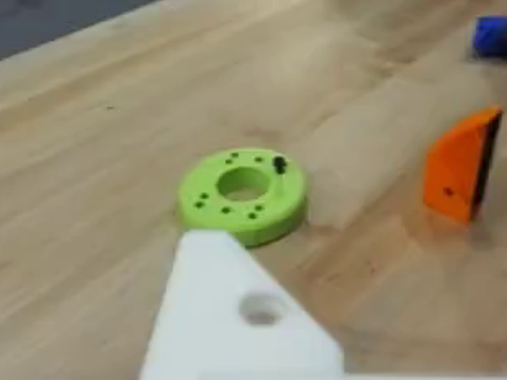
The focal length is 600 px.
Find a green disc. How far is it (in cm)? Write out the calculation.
Location: (242, 190)
Opposite edges: (178, 197), (305, 197)
Size in pixels = 305 - 178 = 127 px
Physical size ≈ 8.7 cm
Depth = focal length × physical size / size in pixels = 600 × 8.7 / 127 = 41.1 cm
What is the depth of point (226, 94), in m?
0.553
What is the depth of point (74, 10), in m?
1.536
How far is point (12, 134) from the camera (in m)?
0.500
